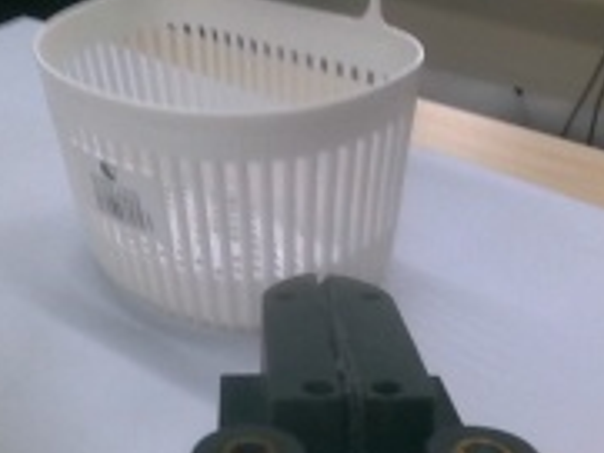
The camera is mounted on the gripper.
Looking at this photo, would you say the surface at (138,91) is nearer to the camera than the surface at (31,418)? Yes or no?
no
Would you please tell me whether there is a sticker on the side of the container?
Yes, there is a sticker on its side.
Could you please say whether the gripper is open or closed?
The gripper is closed.
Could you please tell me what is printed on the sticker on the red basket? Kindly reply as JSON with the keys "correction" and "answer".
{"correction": "The basket is white, not red.", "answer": "The sticker appears to have a barcode, but it is too blurry to read."}
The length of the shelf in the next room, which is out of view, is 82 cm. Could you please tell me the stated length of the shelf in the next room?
82 cm
